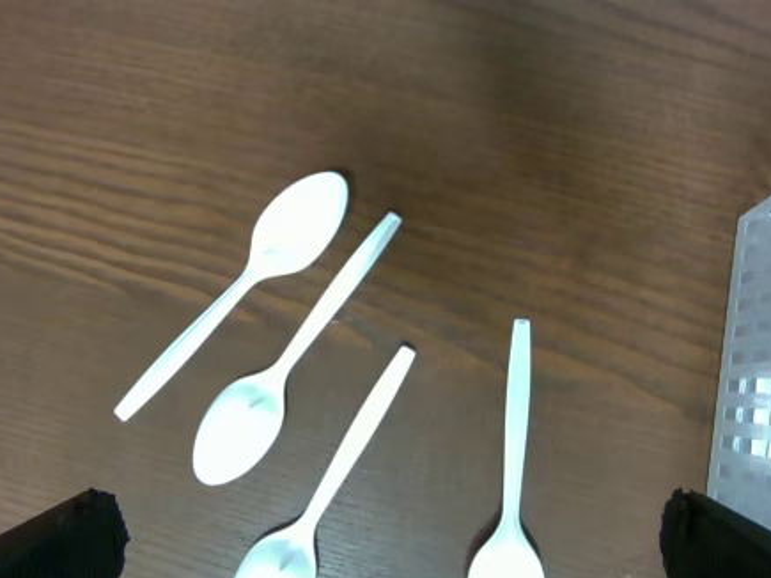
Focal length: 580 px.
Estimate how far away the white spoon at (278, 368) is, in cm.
29.7
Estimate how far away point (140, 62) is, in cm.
32.0
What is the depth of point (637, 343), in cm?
29.5
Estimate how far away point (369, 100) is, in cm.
31.4
